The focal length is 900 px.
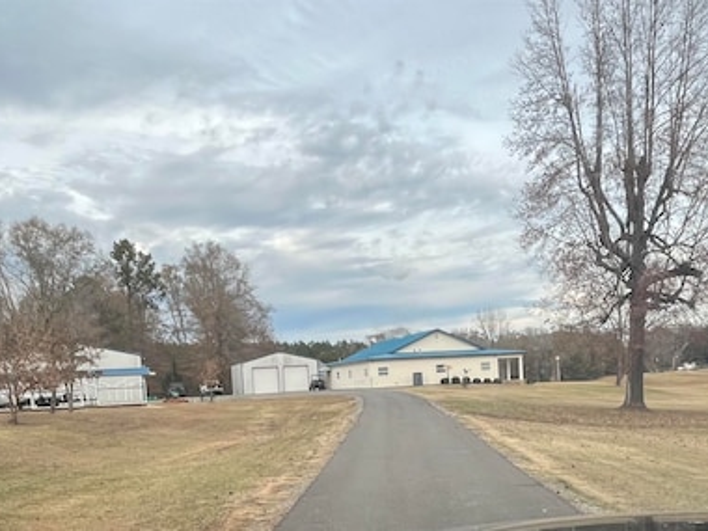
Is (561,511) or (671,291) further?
(671,291)

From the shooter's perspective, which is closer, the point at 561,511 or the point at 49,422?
the point at 561,511

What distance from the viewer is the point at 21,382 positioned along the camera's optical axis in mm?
38301

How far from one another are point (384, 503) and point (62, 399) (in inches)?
2248

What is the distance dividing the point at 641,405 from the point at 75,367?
1074 inches

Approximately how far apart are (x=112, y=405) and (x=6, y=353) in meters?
27.3

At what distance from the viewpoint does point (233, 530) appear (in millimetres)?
10220

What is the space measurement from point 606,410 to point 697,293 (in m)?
5.87

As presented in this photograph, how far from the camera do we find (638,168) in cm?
3242

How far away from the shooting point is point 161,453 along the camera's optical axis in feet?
86.5

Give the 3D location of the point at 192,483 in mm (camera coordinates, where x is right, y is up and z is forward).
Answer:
(-2762, -3744, 15526)

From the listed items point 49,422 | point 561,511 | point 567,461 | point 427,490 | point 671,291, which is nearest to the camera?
point 561,511

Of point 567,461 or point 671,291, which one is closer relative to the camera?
point 567,461

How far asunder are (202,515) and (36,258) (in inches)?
2711

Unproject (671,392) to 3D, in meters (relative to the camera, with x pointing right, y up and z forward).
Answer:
(23.81, -9.49, 66.75)

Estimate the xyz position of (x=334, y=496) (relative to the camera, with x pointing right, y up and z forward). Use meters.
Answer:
(-0.26, -3.15, 12.28)

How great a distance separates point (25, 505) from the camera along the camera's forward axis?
14.4m

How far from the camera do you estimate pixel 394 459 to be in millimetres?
17048

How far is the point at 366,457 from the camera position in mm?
17578

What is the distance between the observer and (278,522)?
10410 millimetres

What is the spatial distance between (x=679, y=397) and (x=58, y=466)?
143ft

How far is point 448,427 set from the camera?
25016 mm

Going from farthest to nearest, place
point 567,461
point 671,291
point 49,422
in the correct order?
point 49,422 → point 671,291 → point 567,461
